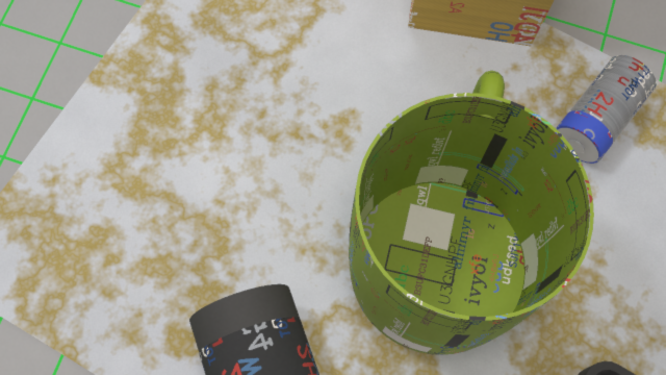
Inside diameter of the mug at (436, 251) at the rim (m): 0.086
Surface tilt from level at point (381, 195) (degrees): 85
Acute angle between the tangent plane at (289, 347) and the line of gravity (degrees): 52
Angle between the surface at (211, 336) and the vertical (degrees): 48
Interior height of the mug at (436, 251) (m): 0.091
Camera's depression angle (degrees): 70
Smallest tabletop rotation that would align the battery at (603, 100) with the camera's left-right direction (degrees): 51
